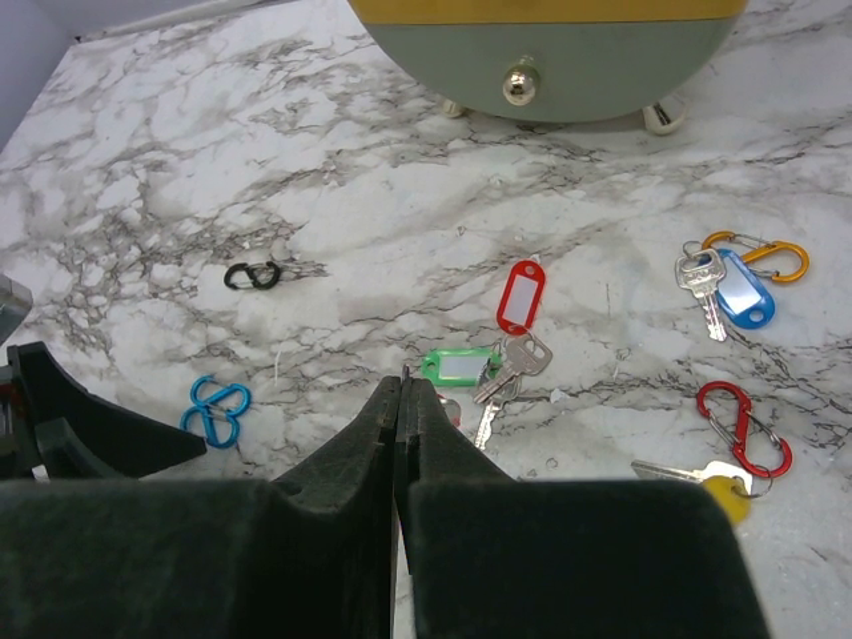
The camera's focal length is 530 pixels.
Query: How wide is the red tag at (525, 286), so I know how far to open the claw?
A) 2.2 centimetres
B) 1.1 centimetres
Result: A
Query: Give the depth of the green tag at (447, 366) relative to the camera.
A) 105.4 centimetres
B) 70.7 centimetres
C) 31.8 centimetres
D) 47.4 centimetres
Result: C
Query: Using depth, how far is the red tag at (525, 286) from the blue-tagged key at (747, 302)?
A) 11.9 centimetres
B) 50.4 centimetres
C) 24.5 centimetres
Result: A
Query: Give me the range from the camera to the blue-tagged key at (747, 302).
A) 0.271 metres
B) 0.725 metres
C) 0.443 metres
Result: A
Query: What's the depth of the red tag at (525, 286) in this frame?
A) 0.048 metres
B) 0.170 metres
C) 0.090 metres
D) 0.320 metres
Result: D
